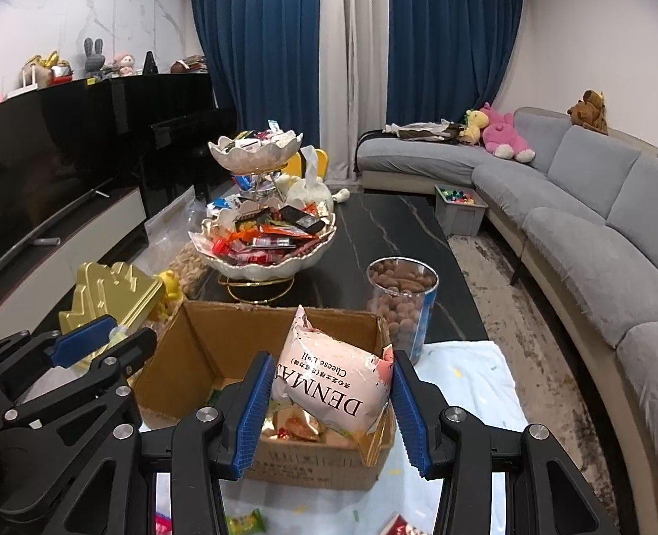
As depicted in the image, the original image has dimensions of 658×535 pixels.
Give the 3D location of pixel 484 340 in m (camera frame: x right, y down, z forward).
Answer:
(0.270, 0.125, 0.453)

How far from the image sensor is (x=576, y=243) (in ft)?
2.397

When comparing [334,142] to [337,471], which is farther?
[334,142]

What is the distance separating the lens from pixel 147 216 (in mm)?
1542

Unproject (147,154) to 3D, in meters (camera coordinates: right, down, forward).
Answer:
(-1.057, -0.667, 1.406)

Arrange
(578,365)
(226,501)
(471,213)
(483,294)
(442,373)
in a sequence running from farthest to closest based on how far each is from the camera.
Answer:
1. (471,213)
2. (483,294)
3. (578,365)
4. (442,373)
5. (226,501)

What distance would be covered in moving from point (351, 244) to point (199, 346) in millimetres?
469

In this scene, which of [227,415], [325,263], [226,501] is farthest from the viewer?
[325,263]

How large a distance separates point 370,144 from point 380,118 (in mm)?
706

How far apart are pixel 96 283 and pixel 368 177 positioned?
1716 mm

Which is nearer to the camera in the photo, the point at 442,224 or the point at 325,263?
the point at 325,263

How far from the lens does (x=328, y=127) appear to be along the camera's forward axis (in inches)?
91.33

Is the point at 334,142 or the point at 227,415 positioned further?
the point at 334,142

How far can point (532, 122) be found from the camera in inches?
68.03

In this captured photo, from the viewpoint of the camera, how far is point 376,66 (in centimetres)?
206.9

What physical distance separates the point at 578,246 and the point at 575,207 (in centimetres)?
59.2

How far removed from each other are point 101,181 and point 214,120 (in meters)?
1.002

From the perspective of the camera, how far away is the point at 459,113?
2.175 metres

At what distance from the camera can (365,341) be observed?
1.043 feet

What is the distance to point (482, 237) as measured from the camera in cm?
160.8

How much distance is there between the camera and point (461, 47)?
1835 mm

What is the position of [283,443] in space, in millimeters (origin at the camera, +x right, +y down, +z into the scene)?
(-33, 124, 182)

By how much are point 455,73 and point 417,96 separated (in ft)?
1.413
